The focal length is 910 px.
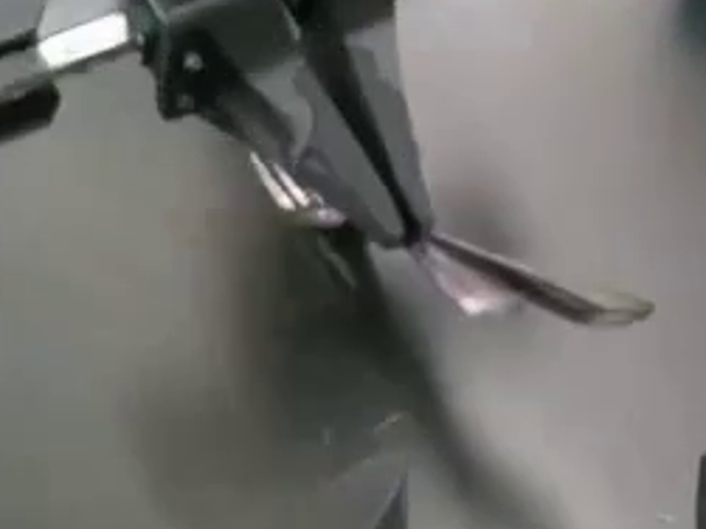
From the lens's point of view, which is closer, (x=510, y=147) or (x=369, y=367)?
(x=369, y=367)

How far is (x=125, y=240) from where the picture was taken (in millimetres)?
336

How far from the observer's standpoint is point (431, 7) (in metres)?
0.415

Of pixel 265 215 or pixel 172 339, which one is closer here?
pixel 172 339

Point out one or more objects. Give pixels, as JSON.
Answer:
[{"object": "handle", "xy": [535, 288]}]

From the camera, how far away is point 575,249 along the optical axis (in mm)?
305

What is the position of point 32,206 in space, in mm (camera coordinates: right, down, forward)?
(-116, -20, 354)

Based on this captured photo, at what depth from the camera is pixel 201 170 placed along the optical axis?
35.6 centimetres

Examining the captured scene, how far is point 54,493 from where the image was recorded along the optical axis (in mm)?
267

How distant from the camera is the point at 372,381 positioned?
27.9 cm

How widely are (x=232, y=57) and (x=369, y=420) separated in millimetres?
108

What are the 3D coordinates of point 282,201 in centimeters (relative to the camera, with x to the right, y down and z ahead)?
(-2.4, -2.2, 33.7)

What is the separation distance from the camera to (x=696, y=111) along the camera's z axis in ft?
1.136

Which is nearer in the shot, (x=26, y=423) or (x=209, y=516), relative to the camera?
(x=209, y=516)

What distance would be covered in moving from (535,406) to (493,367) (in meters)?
0.019

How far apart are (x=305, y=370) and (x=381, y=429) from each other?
0.033 meters

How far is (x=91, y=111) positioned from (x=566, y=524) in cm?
25.8

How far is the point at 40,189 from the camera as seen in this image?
361 mm
